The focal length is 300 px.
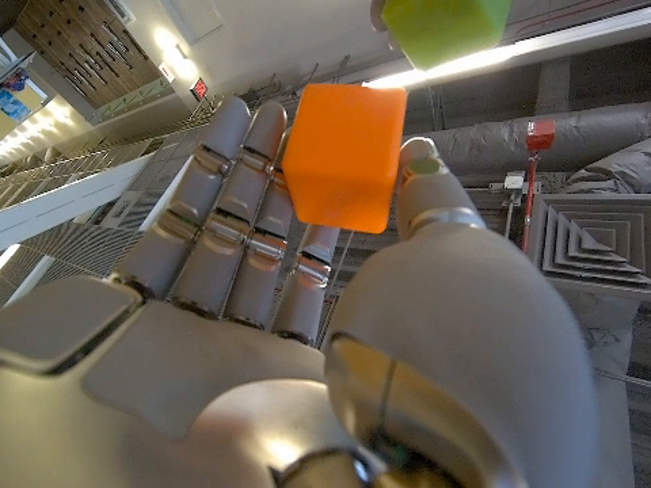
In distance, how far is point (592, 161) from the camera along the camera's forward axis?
7.202ft

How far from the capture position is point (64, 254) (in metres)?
3.91

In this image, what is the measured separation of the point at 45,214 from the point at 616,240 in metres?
5.42

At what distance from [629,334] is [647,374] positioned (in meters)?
0.53

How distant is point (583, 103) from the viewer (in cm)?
306.2

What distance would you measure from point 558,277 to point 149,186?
4381mm

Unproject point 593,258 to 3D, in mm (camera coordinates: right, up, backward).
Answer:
(1072, -56, -1353)

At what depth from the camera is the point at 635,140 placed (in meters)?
2.05

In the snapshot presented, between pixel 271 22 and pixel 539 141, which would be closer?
pixel 539 141

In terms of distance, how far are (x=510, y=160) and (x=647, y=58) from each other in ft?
5.00

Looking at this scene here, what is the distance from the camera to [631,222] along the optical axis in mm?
1366

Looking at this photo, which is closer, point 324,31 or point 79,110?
point 324,31

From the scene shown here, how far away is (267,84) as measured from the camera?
477.3 centimetres

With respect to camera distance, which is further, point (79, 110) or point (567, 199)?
point (79, 110)

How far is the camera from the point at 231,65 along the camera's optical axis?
464.3 centimetres

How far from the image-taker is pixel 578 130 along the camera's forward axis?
7.149ft

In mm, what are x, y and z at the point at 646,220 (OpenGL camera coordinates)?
(1254, 84, -1348)
